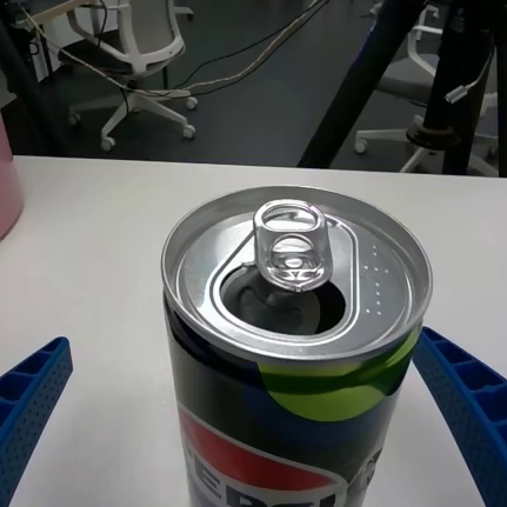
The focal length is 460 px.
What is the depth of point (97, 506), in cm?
14.7
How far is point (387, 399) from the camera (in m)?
0.085
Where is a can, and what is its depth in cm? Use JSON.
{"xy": [295, 385], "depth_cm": 7.3}
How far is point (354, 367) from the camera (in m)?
0.073
